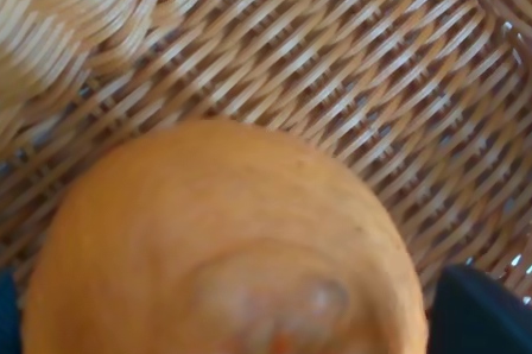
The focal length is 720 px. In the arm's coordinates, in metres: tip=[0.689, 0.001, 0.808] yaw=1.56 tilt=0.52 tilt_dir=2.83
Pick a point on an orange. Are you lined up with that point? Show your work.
Orange: at (222, 270)
Spot straight below the gripper: (224, 319)
Gap right in the image ~ -0.003 m
Gap up in the image ~ 0.010 m
Image right, in the arm's axes = (cos(yaw), sin(yaw)) = (cos(1.56), sin(1.56)) = (0.011, 1.000)
Image up, in the arm's axes = (-sin(yaw), cos(yaw)) = (-1.000, 0.011)
Move = gap right * image right + gap up * image up = -0.003 * (0.011, 1.000) + 0.010 * (-1.000, 0.011) = (-0.010, -0.003) m
New position = tip + move = (0.689, 0.001) + (-0.010, -0.003) = (0.679, -0.002) m
Length of the move = sqrt((-0.010)**2 + (-0.003)**2) = 0.010 m
Lined up (within 0.02 m)? 0.010 < 0.02, so yes
